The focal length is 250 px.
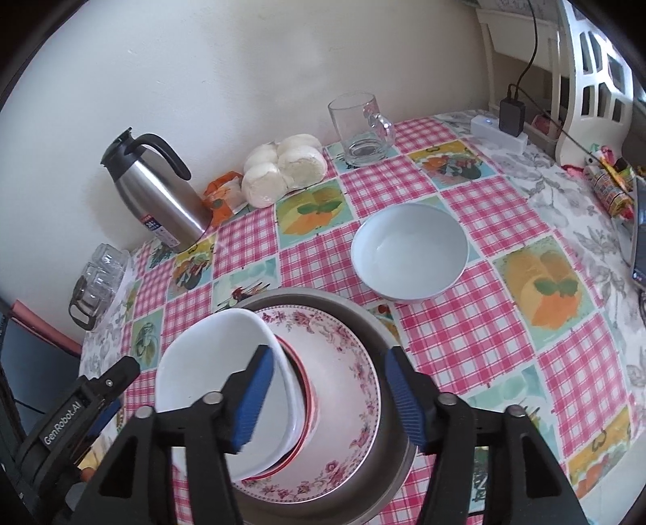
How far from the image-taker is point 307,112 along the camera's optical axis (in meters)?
0.446

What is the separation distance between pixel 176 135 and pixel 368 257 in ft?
1.686

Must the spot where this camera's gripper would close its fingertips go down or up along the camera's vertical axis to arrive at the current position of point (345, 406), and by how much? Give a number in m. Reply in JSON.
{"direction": "down", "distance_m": 0.067}

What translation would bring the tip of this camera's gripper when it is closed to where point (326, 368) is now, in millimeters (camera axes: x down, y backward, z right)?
(40, -89, -2)

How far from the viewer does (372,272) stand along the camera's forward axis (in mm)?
250

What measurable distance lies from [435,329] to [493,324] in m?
0.066

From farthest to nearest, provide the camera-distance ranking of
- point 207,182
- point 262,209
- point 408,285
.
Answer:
point 207,182 > point 262,209 > point 408,285

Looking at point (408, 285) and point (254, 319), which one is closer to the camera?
point (254, 319)

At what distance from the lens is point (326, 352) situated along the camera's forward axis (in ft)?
0.735

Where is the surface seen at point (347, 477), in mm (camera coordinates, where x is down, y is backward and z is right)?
(140, -141, 15)

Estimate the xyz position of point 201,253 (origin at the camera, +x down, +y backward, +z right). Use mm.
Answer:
(-61, -432, -243)

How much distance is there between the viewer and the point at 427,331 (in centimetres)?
23.6

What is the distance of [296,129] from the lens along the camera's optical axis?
1.558 ft

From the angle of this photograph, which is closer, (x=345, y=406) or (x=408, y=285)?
(x=345, y=406)

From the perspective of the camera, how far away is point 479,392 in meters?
0.187

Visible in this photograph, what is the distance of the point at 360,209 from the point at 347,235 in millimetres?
48

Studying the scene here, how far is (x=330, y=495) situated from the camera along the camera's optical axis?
14.8cm

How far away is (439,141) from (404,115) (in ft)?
0.534

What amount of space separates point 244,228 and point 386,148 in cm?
29.0

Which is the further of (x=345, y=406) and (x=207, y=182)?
(x=207, y=182)

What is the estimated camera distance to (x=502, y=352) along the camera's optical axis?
0.195 metres

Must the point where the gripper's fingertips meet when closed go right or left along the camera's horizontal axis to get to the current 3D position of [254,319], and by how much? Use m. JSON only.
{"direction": "left", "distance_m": 0.047}

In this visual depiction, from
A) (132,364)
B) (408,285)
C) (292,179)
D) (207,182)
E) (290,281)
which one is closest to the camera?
(132,364)

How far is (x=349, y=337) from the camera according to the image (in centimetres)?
20.2

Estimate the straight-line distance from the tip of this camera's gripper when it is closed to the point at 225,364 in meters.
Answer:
0.087

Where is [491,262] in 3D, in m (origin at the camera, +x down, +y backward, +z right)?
(-0.026, -0.243, 0.191)

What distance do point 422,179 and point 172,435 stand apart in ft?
1.319
